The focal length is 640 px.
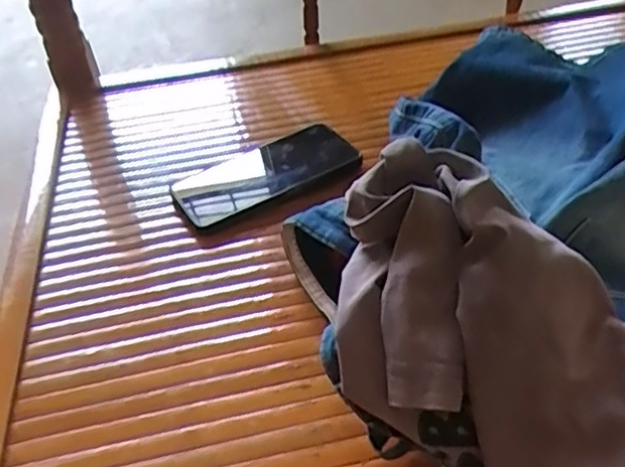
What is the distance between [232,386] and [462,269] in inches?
7.11

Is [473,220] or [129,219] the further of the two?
[129,219]

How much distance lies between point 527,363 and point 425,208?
95mm

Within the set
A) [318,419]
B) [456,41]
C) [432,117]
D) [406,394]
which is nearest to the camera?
[406,394]

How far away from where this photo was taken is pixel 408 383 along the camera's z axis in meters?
0.326

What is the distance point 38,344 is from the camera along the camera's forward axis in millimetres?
464

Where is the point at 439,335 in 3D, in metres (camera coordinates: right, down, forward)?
(0.065, 0.052, 0.326)

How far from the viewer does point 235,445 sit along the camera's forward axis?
1.265 ft

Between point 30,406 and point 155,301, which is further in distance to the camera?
point 155,301

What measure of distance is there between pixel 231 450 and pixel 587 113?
403mm

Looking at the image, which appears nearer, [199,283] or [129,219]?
[199,283]

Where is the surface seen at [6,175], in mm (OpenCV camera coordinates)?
(-486, -92, 1010)

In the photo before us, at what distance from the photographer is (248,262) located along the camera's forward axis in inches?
20.40

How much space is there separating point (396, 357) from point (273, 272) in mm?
190

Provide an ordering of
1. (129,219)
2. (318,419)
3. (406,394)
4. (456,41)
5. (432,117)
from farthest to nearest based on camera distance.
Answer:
(456,41) → (129,219) → (432,117) → (318,419) → (406,394)

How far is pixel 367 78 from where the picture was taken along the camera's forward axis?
0.695 metres

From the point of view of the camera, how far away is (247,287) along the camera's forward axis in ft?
1.617

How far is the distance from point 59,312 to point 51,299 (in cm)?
1.8

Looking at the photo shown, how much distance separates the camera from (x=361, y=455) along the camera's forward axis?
373 millimetres

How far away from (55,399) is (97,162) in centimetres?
29.7

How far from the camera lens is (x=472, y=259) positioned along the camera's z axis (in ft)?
1.077

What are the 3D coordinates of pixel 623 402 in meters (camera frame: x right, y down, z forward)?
(0.158, 0.086, 0.324)

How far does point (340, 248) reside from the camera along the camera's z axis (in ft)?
1.427
